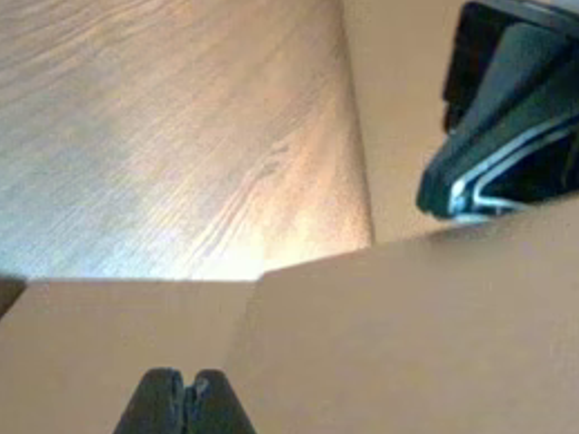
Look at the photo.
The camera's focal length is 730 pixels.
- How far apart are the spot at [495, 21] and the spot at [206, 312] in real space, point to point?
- about 15.0 cm
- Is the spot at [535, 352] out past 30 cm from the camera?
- no
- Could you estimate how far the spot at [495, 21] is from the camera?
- about 27.5 cm
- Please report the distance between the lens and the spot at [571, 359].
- about 17.2 cm
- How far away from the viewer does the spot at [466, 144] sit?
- about 23.1 cm
